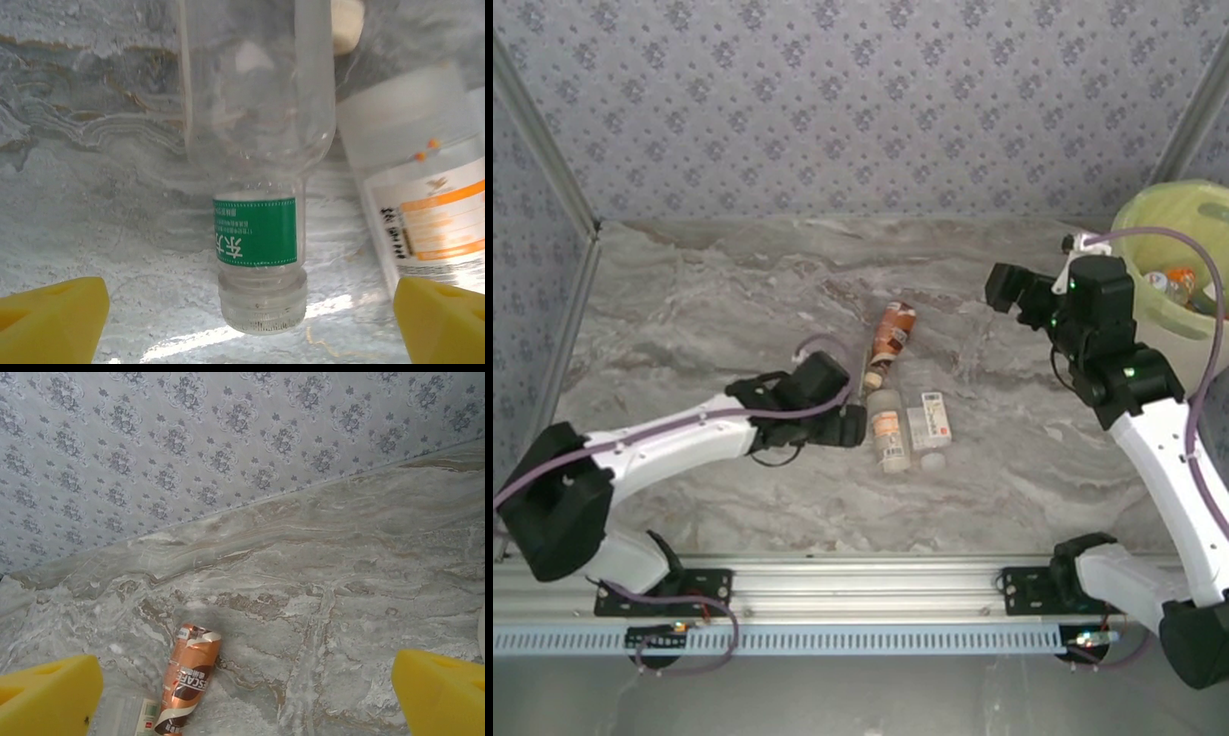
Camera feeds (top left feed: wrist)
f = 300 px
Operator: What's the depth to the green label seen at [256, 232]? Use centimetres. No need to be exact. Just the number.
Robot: 12
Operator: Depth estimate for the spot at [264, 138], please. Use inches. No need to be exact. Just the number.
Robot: 4
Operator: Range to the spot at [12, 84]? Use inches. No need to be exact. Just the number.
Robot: 6
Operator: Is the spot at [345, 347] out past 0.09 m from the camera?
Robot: yes
